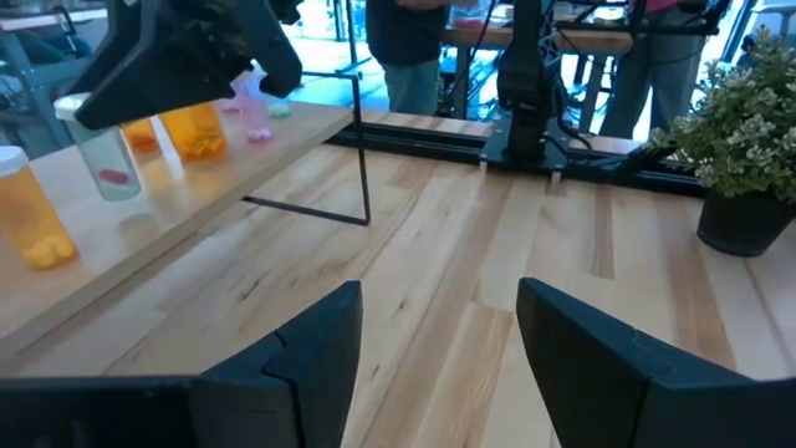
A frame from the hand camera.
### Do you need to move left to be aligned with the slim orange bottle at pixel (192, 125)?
Yes

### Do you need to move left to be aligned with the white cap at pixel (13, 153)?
Yes

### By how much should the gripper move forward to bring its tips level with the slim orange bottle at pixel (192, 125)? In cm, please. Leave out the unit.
21.0

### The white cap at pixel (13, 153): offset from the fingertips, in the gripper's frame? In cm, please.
19.6 left, 2.4 up, 9.4 forward

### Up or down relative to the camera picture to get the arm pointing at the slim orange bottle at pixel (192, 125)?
up

